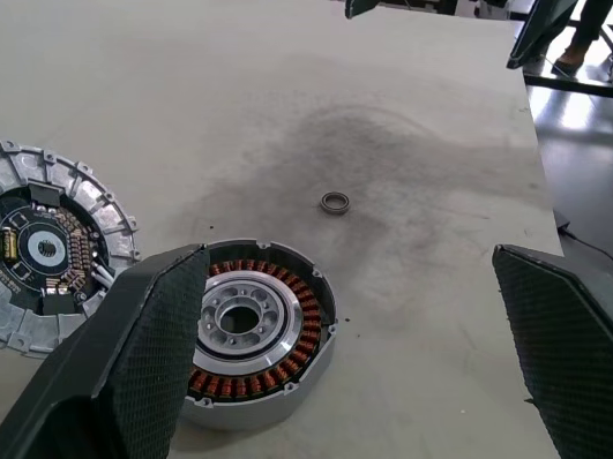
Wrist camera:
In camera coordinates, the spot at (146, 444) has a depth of seven centimetres.
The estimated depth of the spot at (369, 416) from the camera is twenty centimetres.
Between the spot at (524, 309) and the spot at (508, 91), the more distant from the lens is the spot at (508, 91).
